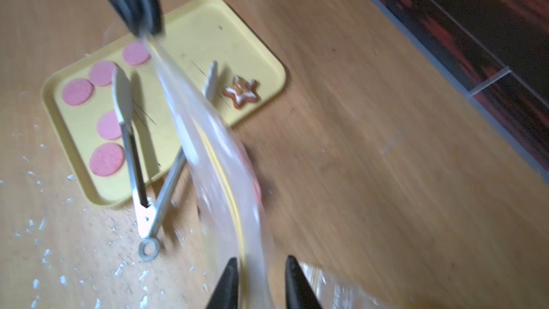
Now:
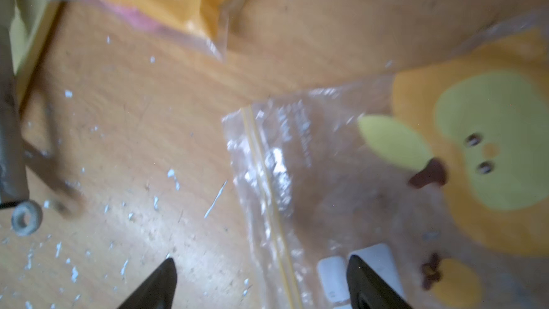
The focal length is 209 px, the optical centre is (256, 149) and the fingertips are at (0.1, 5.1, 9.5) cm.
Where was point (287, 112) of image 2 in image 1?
[340, 292]
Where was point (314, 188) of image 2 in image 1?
out of view
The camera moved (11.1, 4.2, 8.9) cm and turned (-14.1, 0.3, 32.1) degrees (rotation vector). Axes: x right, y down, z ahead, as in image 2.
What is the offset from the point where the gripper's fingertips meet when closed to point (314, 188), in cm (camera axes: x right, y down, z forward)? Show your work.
In image 1: out of view, so can't triangulate
Depth by eye: about 14.9 cm
Right of the camera: about 4.1 cm
Down from the camera: about 2.6 cm
Offset = (right, down, depth) - fingertips = (4.1, 2.6, 14.9) - (0.1, 5.1, 9.5) = (4.0, -2.5, 5.4) cm
Between the fingers? no
